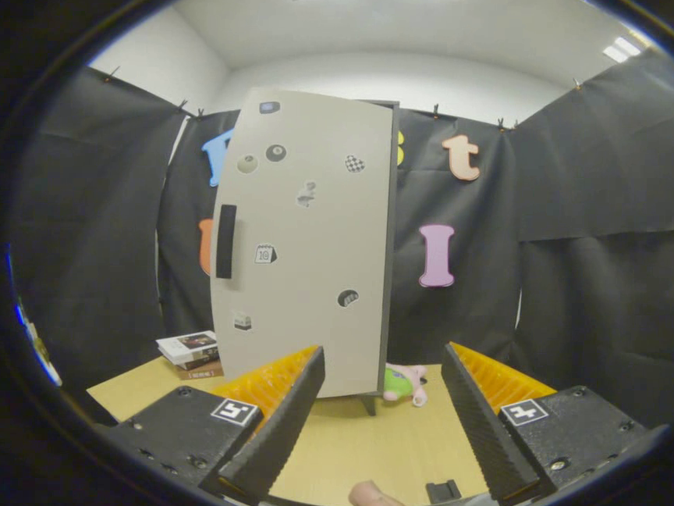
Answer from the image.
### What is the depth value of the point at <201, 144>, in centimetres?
110.1 cm

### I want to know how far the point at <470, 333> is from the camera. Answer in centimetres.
104.1 cm

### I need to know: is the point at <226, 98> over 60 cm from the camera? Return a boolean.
true

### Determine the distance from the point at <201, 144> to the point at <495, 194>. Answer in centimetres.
153.7 cm

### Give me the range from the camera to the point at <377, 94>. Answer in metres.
1.131 m

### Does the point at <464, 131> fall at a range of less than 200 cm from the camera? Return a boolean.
true

